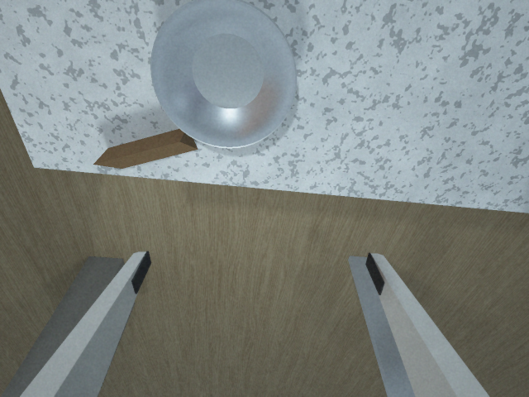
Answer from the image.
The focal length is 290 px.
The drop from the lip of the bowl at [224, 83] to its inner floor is 35 millimeters.
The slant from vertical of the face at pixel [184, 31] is 47°.
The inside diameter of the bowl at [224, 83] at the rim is 143 millimeters.
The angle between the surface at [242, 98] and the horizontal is 0°.
